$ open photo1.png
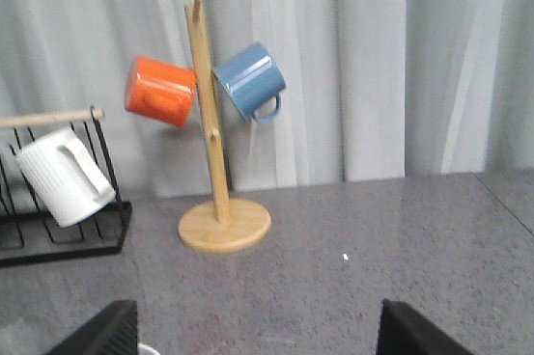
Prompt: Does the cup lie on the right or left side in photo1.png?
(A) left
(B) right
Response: (A) left

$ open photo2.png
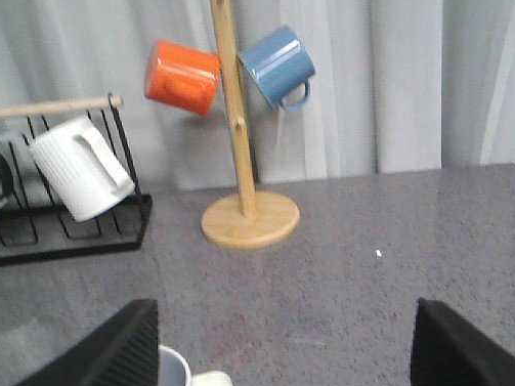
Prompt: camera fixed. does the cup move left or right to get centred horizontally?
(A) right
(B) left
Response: (A) right

